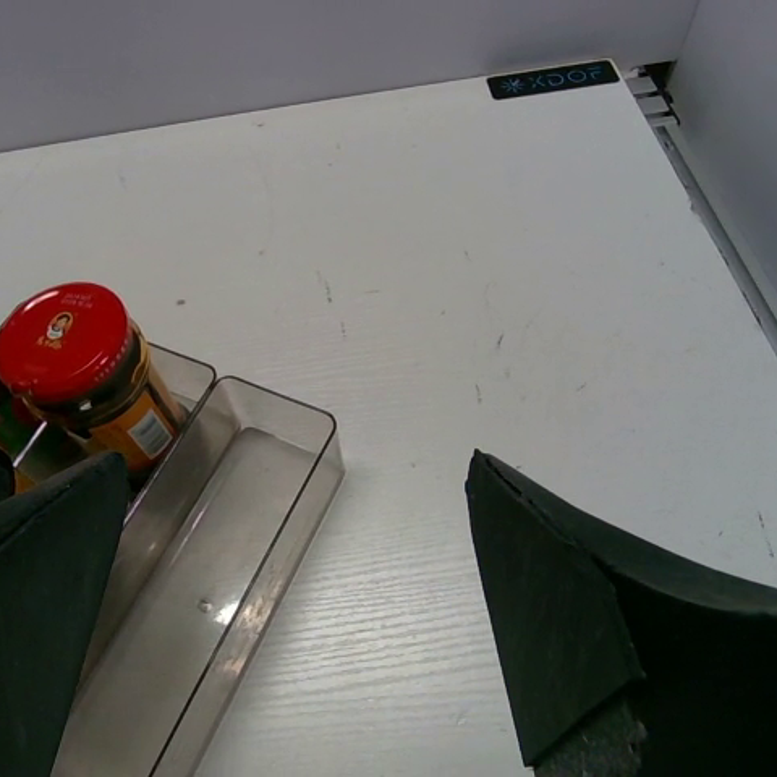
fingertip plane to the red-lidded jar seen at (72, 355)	11.4 cm
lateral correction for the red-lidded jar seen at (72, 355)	left
